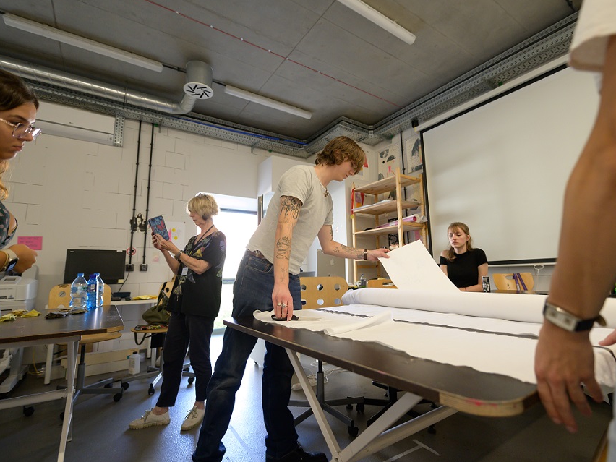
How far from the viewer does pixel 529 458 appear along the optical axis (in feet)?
5.07

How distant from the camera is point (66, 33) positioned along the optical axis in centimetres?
295

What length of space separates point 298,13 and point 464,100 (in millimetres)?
2246

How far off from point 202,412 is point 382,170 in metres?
3.61

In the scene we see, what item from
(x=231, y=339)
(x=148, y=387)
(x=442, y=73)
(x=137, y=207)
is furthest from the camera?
(x=137, y=207)

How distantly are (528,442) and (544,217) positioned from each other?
1.99m

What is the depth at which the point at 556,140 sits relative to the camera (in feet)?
9.34

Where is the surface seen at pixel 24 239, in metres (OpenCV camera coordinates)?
(-2.90, 0.08, 3.67)

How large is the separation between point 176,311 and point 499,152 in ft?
10.6

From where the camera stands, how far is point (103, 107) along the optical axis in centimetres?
408

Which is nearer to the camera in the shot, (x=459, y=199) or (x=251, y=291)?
(x=251, y=291)

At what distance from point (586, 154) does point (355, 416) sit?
2.13m

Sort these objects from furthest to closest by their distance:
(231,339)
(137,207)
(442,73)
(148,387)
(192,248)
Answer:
(137,207), (442,73), (148,387), (192,248), (231,339)

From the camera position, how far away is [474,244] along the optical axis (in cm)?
344

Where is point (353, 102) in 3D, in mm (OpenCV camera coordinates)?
(588, -1618, 4146)

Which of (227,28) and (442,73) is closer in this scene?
(227,28)

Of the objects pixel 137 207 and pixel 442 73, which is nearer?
pixel 442 73

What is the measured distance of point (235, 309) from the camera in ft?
4.82

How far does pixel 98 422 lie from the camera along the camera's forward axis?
2185 millimetres

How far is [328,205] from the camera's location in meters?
1.67

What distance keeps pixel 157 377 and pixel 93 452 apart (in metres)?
1.15

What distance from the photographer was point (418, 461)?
156cm

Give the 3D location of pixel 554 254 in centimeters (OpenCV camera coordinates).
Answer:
(219, 20, 283)
